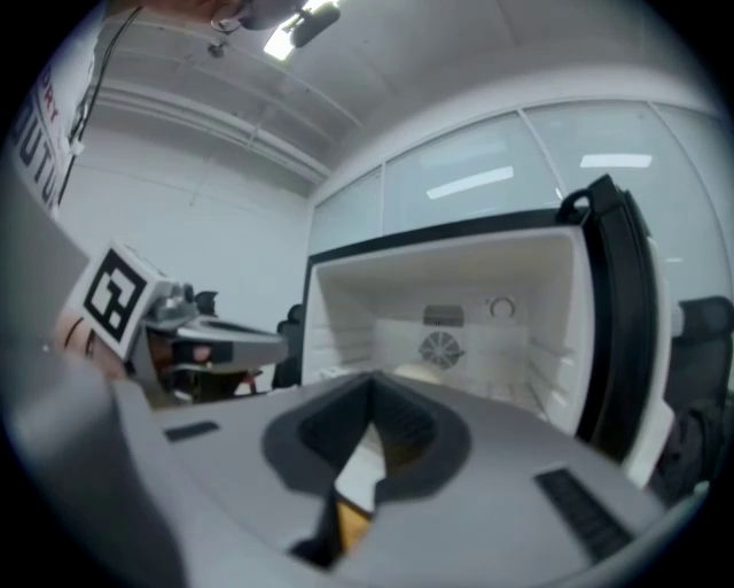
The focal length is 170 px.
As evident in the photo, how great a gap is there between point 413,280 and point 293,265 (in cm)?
177.2

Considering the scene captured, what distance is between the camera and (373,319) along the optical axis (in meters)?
0.426

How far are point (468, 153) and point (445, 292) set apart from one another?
3.371 ft

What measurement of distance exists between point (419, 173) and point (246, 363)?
1299 mm

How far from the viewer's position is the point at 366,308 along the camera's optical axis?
1.335 feet

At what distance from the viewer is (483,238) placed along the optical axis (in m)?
0.144

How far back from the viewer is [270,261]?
1.627 meters

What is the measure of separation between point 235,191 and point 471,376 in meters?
2.261

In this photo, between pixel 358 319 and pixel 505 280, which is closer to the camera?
pixel 505 280

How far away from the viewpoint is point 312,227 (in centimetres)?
188.7

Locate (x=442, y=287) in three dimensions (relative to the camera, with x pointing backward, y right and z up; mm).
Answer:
(-348, 152, 6)

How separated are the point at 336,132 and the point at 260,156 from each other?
1038mm

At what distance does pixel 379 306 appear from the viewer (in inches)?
17.25

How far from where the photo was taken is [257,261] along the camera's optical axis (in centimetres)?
153.5

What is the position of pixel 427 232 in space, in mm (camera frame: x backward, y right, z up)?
(-181, 63, 64)

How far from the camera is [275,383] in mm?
1072

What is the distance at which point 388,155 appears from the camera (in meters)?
1.213

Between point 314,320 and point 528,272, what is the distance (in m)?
0.336

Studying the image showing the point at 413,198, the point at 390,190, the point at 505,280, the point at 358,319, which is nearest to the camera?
the point at 505,280

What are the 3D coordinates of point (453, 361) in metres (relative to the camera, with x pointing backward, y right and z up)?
(-0.308, 0.166, -0.140)

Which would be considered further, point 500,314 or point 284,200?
point 284,200

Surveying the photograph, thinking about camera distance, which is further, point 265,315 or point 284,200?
point 284,200

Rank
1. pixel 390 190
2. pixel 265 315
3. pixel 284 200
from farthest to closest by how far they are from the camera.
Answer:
pixel 284 200
pixel 265 315
pixel 390 190
